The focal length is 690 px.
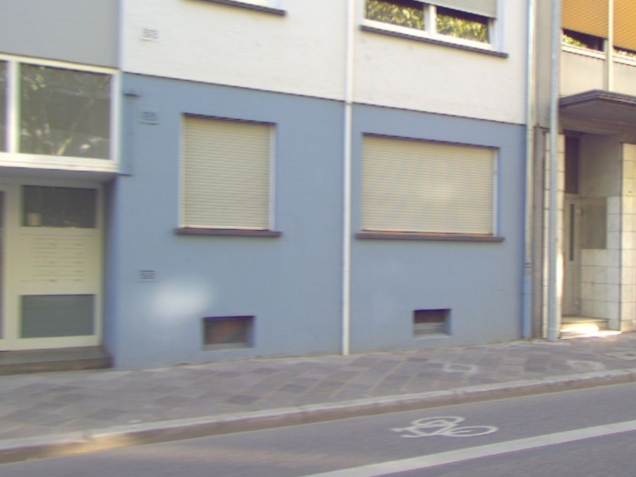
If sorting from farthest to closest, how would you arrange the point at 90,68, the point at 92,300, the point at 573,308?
1. the point at 573,308
2. the point at 92,300
3. the point at 90,68

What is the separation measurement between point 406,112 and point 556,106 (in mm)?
2875

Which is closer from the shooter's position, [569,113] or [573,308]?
[569,113]

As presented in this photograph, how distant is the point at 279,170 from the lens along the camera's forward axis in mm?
9062

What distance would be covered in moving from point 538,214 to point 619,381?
345cm

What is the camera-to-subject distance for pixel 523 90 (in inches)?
430

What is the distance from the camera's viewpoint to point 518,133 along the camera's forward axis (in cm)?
1080

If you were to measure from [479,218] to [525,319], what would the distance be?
68.4 inches

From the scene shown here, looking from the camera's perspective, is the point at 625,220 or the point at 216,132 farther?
the point at 625,220

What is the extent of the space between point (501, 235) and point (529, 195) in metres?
0.92

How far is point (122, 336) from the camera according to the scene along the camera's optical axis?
27.0ft

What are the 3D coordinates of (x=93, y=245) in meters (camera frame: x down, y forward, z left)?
(0.09, 9.23, 2.90)

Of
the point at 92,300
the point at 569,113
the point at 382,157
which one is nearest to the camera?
the point at 92,300

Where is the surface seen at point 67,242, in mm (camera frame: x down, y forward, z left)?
(46, 9112, 3183)

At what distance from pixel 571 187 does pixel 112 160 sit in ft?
27.3

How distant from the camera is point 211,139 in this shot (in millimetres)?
8790

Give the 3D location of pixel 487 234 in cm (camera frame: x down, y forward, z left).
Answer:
(-6, 1048, -263)

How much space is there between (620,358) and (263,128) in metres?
5.67

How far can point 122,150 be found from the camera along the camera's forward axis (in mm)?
8205

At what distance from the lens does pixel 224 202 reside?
8.83m

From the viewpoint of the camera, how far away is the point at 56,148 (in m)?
8.06

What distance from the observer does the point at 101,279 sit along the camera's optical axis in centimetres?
913

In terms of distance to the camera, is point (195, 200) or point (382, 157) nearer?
point (195, 200)
